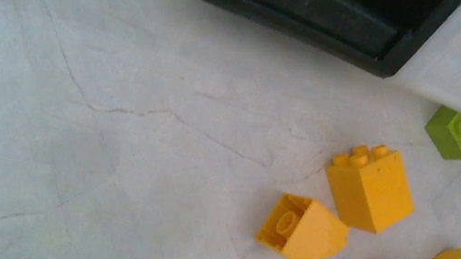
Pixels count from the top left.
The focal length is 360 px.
1. Because of the green brick at pixel x=456, y=134, which side of the frame is the risky lane, left or right?
A. right B. left
A. right
2. If sunlight bounced off a mirror at the green brick at pixel x=456, y=134 and landed on the yellow brick at pixel x=368, y=179, which way in the frame would the reflected light travel, left or right?
A. right B. left
B. left
